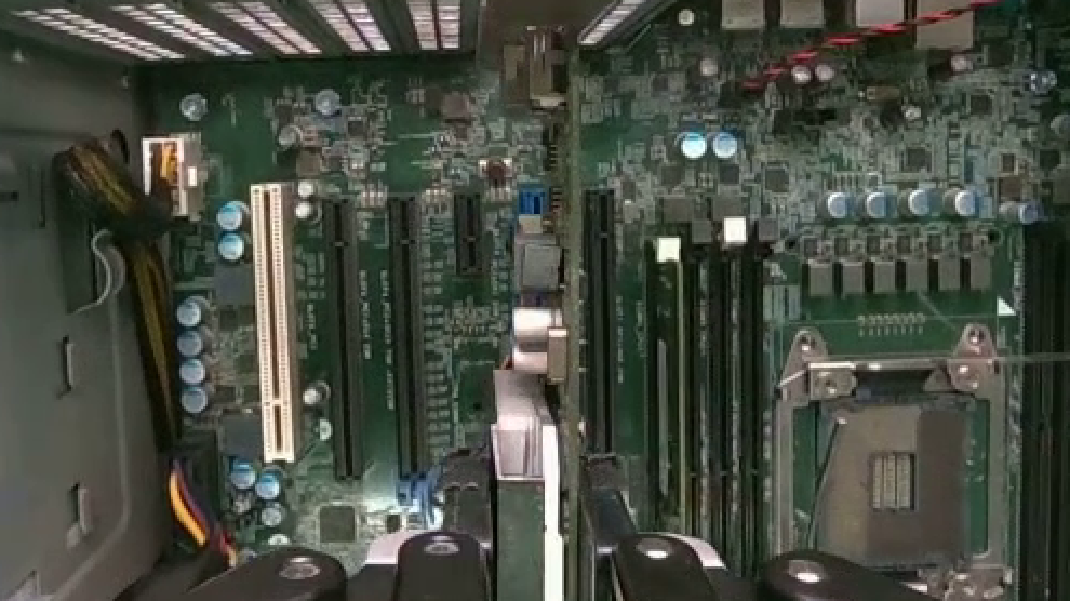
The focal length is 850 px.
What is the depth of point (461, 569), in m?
0.101
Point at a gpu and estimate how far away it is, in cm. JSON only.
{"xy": [522, 485], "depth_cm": 13.6}
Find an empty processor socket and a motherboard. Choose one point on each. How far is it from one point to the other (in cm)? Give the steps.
Empty processor socket: pixel (889, 474), depth ≈ 27.7 cm
Motherboard: pixel (435, 171), depth ≈ 26.9 cm
Offset in the image plane ≈ 17.8 cm
Depth offset = 27.7 − 26.9 = 0.8 cm
Straight-line distance = √(offset in the image plane² + depth offset²) = √(17.8² + 0.8²) = 17.8 cm
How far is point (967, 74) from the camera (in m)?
0.270
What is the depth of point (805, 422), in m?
0.275
